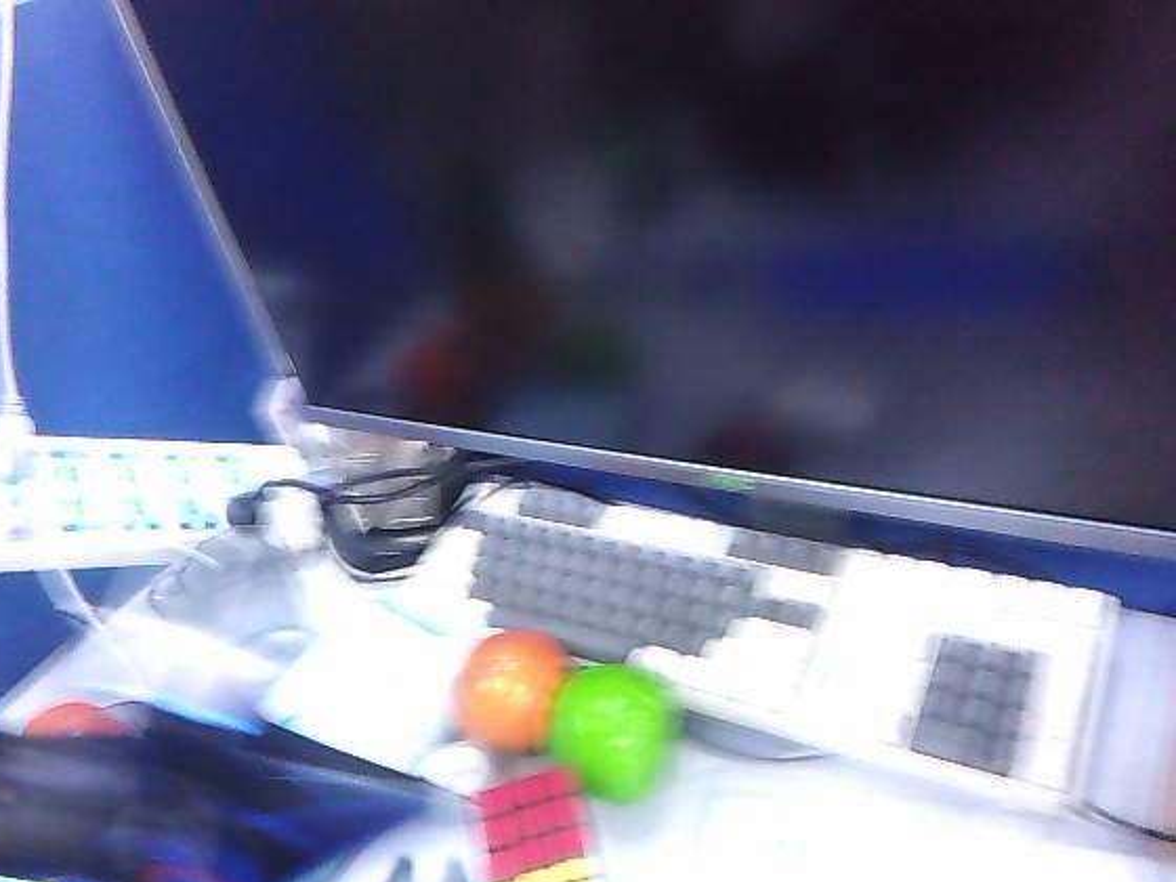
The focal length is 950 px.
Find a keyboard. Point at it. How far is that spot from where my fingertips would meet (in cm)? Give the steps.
Where the fingertips would meet: pixel (426, 872), depth ≈ 9.6 cm
Keyboard: pixel (927, 666), depth ≈ 54.7 cm
Ahead = object depth − fingertip depth = 54.7 − 9.6 = 45.1 cm
Right of the fingertips ≈ 24.3 cm
Down from the fingertips ≈ 5.7 cm
Straight-line distance = √(ahead² + right² + down²) = √(45.1² + 24.3² + 5.7²) = 51.5 cm
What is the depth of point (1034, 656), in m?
0.530
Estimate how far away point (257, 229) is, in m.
0.565
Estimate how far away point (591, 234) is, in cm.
44.8
